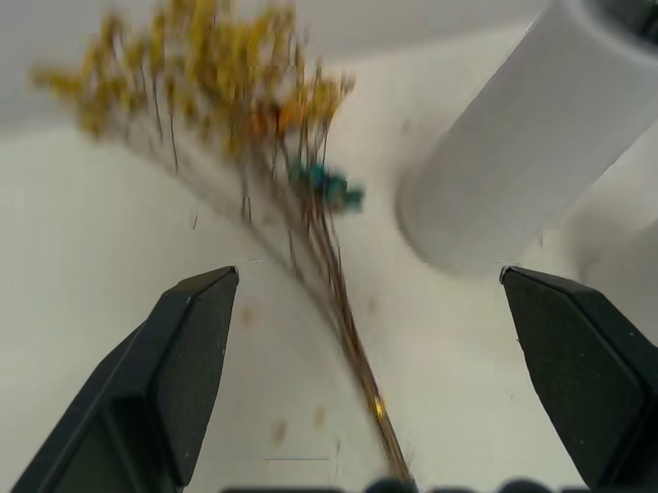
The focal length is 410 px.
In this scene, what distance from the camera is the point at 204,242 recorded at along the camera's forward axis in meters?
0.226

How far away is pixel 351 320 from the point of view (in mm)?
222

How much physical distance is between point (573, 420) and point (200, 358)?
71 millimetres

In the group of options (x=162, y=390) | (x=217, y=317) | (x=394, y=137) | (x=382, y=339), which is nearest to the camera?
(x=162, y=390)

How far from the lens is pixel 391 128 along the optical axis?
30.0 centimetres

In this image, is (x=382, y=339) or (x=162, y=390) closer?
(x=162, y=390)

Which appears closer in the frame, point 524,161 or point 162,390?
point 162,390

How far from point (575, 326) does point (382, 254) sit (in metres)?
0.173

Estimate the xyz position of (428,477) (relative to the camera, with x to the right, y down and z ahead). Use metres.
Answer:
(0.047, 0.110, 0.192)

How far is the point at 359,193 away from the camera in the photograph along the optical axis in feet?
0.858

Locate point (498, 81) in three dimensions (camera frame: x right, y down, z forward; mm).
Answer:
(74, -73, 174)

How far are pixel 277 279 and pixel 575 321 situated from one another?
0.167 metres

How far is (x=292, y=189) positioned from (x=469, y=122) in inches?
4.31

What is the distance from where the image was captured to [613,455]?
2.56 inches

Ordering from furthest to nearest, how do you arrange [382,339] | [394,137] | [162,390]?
[394,137], [382,339], [162,390]

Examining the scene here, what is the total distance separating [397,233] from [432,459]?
0.129m

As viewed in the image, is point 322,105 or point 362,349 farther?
point 322,105

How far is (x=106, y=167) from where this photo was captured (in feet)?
0.772

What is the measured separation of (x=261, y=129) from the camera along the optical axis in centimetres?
24.8

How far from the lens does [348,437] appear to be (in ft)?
0.635

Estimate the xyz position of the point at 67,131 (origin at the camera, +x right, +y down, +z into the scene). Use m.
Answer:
(-0.157, -0.071, 0.239)

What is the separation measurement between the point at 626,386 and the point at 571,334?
1.5 cm

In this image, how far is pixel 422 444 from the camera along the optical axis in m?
0.199
